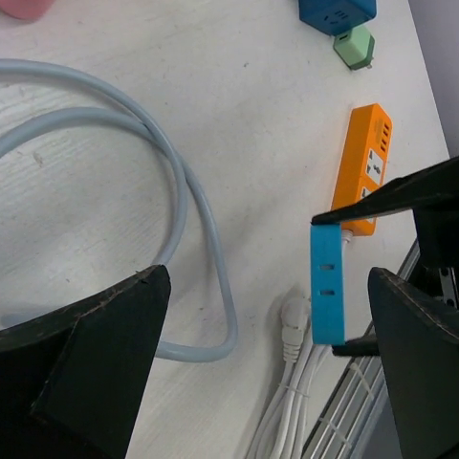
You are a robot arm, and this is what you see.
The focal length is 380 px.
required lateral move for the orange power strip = right
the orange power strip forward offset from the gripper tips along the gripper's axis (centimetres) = 28.6
